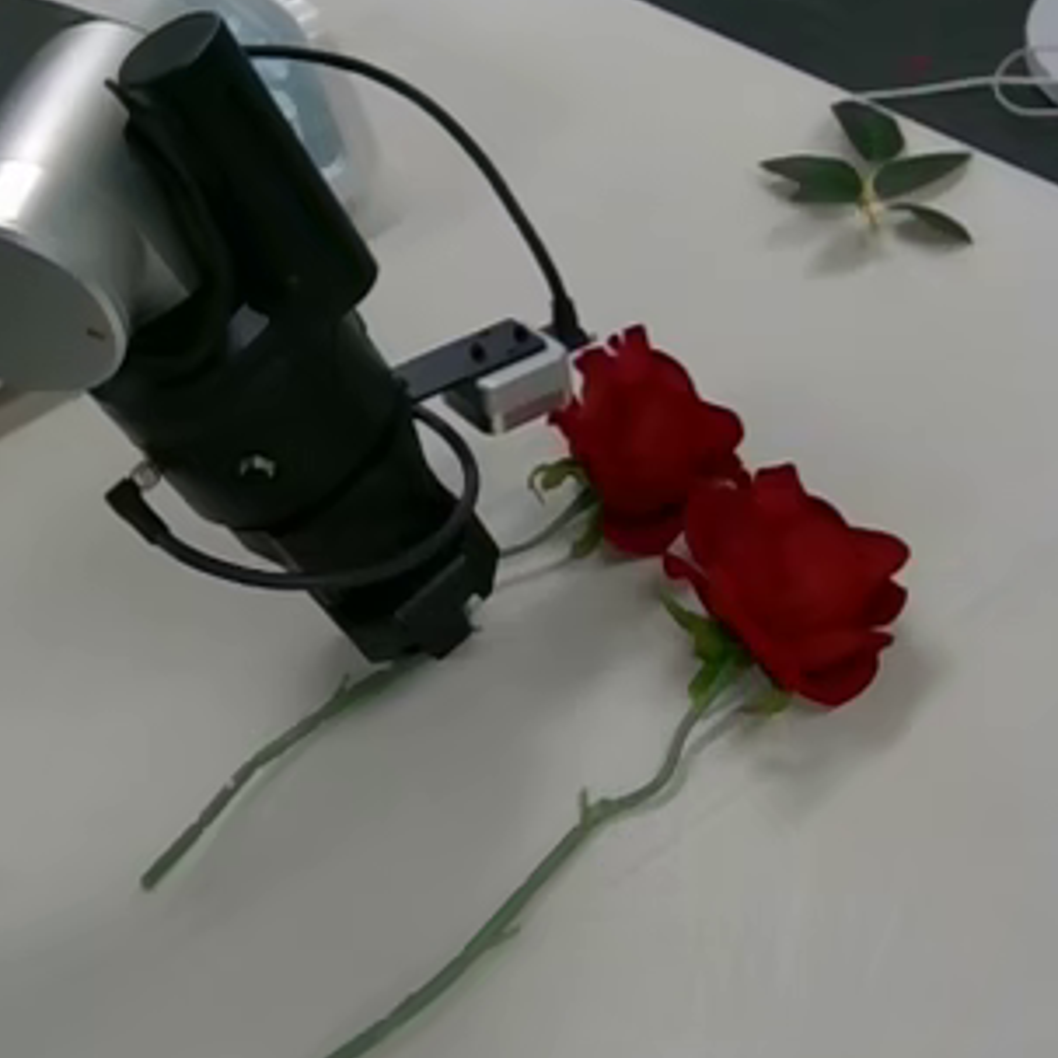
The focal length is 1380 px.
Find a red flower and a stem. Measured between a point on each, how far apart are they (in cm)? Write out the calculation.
Red flower: pixel (783, 574), depth ≈ 49.2 cm
Stem: pixel (343, 700), depth ≈ 56.9 cm
Offset in the image plane ≈ 17.6 cm
Depth offset = 56.9 - 49.2 = 7.7 cm
Distance = √(offset in the image plane² + depth offset²) = √(17.6² + 7.7²) = 19.2 cm
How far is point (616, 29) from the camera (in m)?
0.92
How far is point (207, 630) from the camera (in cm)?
61.8
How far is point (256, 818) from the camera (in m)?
0.54
